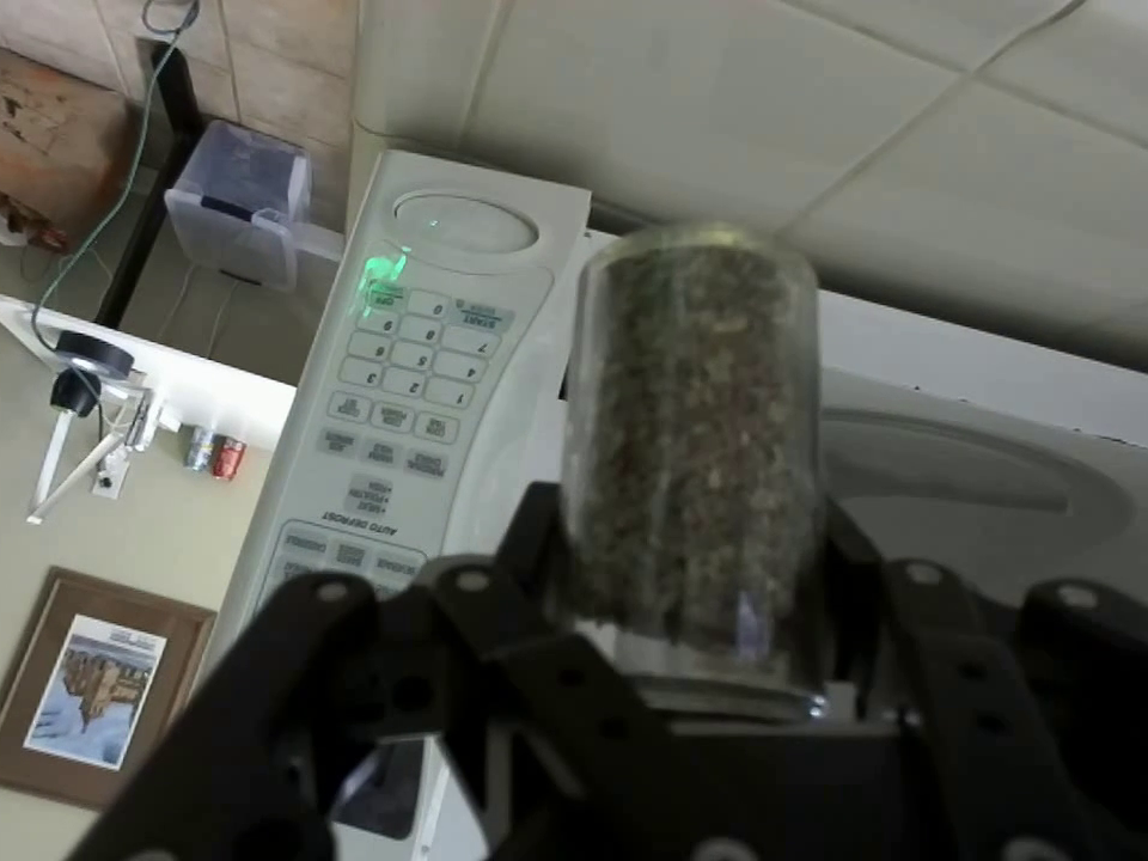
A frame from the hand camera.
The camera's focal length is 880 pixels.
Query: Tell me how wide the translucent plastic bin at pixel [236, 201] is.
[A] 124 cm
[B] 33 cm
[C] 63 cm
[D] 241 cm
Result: B
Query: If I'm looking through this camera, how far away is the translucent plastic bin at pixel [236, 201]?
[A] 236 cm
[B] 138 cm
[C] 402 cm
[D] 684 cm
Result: A
